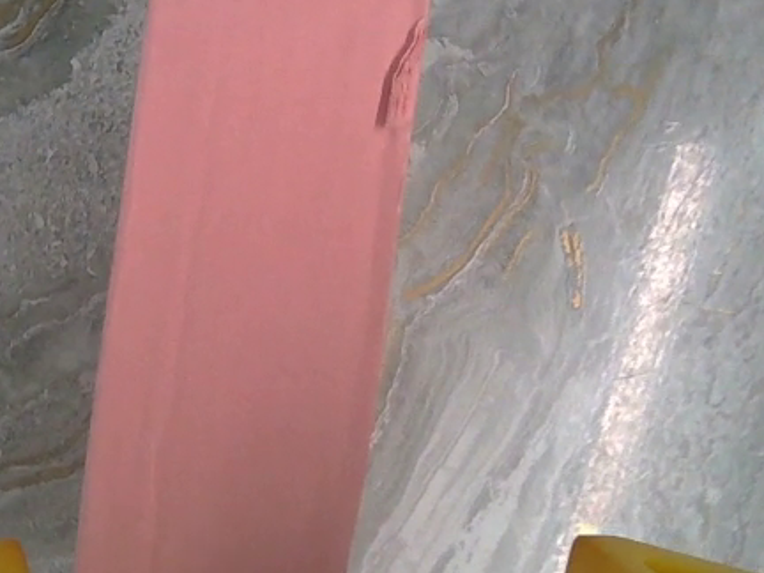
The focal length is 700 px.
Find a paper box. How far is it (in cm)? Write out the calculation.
Position in the image: (250, 319)
Endpoints: (105, 327), (380, 363)
Size in the image = √((380 − 105)² + (363 − 327)²) = 277 px
True size ≈ 3.9 cm
Depth = focal length × true size ÷ size in the image = 700 × 3.9 ÷ 277 = 9.9 cm
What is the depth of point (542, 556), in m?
0.20
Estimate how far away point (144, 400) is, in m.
0.10
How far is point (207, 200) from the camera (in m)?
0.10
